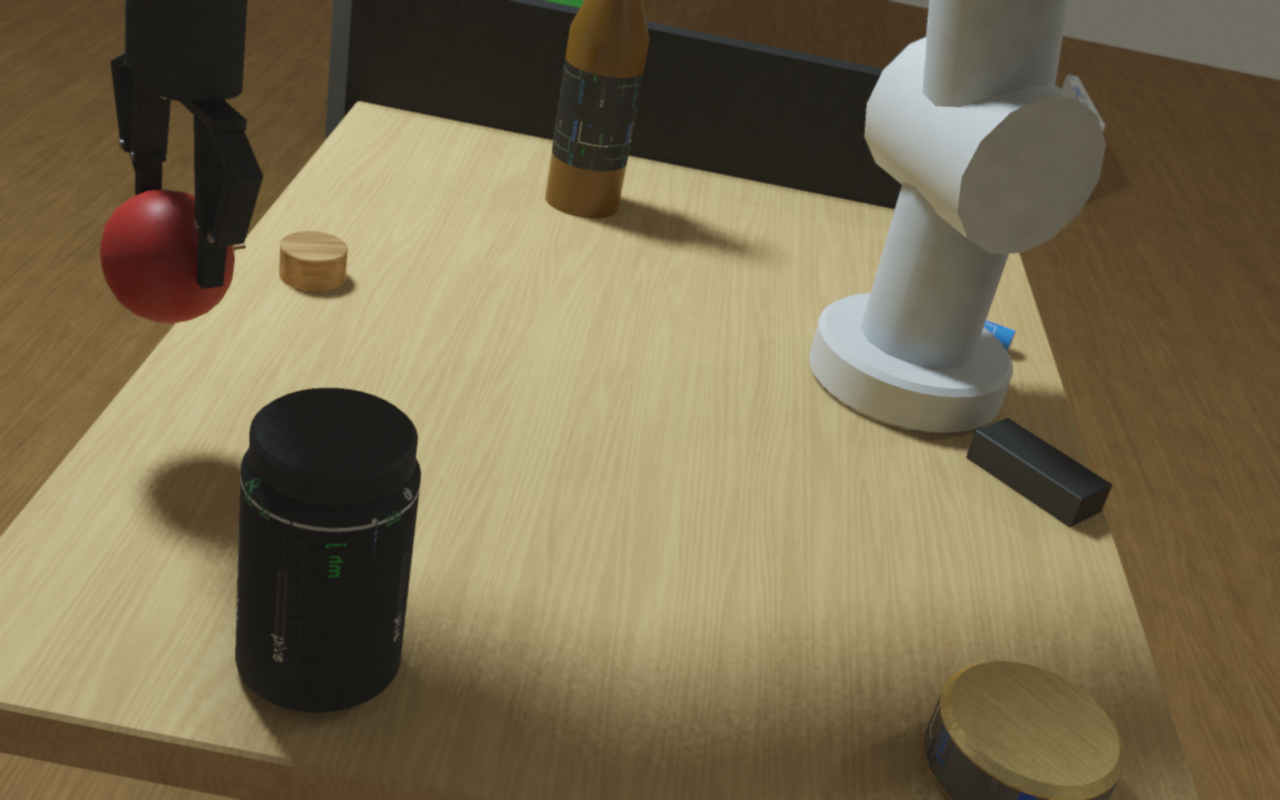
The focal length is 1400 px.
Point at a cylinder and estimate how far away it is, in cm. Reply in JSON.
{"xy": [313, 261], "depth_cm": 90.5}
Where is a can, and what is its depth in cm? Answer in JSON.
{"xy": [1021, 737], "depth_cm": 62.0}
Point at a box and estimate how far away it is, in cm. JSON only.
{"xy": [1039, 472], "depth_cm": 84.2}
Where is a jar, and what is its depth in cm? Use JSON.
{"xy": [325, 548], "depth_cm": 55.2}
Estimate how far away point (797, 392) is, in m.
0.916
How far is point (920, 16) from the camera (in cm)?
488.9
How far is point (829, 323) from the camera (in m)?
0.931
